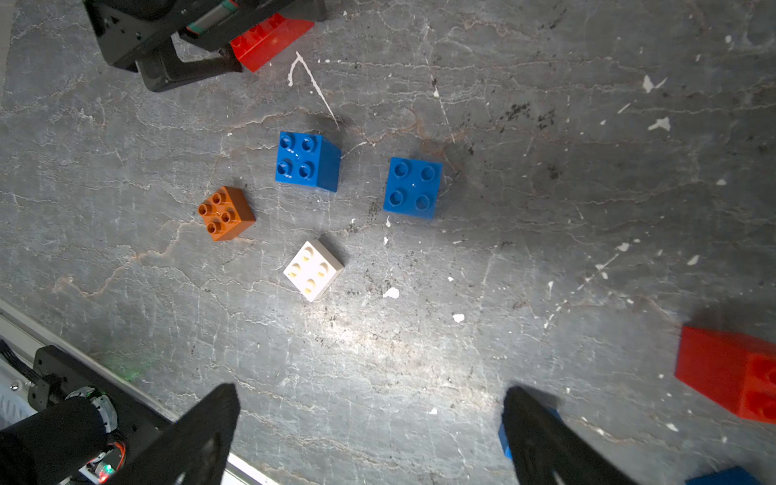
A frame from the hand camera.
The white square brick located at 313,268 and the blue lego brick located at 308,155 sit about eight centimetres from each other.
The width of the white square brick located at 313,268 is four centimetres.
